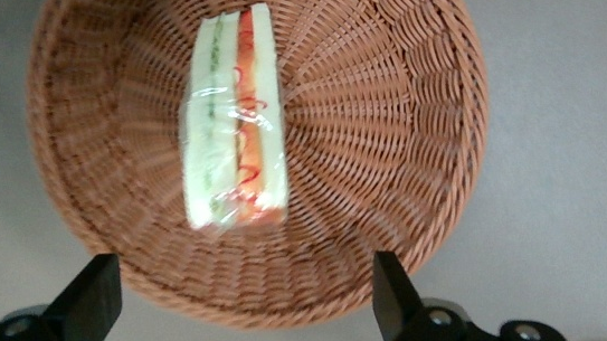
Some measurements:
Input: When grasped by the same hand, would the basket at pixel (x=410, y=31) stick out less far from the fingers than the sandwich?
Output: no
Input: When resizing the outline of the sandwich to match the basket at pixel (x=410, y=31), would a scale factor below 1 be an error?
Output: yes
